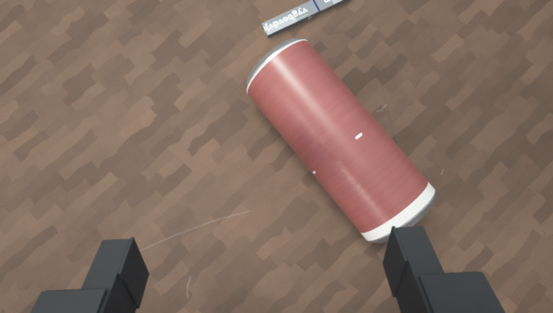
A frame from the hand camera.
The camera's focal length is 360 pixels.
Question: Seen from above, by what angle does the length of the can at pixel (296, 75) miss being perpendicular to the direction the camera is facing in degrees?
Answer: approximately 51°

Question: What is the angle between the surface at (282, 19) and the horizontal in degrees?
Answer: approximately 0°

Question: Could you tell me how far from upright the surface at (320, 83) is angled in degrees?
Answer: approximately 73°

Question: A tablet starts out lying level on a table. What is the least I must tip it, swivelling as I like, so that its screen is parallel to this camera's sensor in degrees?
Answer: approximately 8°

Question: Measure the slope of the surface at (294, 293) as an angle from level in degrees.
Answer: approximately 0°

